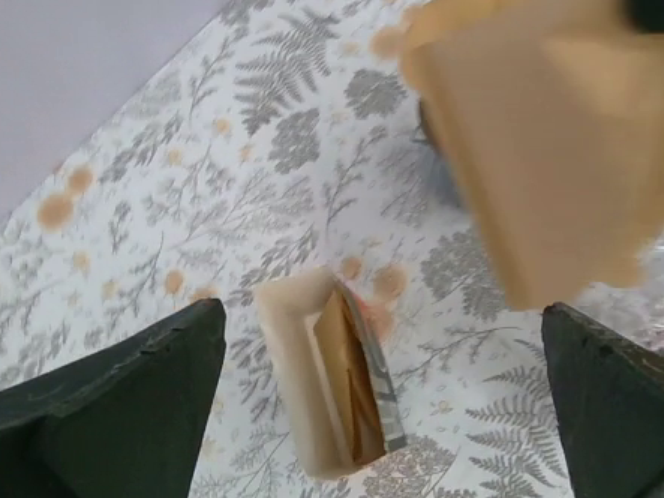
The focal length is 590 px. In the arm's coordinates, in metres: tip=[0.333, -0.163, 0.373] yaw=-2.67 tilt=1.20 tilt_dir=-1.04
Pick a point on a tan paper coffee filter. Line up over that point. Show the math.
Tan paper coffee filter: pixel (567, 114)
Spot straight below the gripper: (450, 402)
Offset right in the image ≈ 0.052 m
Offset up in the image ≈ 0.056 m
Image right, in the arm's axes = (cos(yaw), sin(yaw)) = (cos(-2.67), sin(-2.67)) = (-0.891, -0.454)
Image up, in the arm's axes = (-sin(yaw), cos(yaw)) = (0.454, -0.891)
Move = offset right × image right + offset up × image up = 0.052 × (-0.891, -0.454) + 0.056 × (0.454, -0.891) = (-0.021, -0.074) m
New position = tip + move = (0.333, -0.163) + (-0.021, -0.074) = (0.312, -0.237) m
Length of the move = √((-0.021)² + (-0.074)²) = 0.077 m
Lined up before the move (within 0.02 m)? 0.077 ≥ 0.02, so no
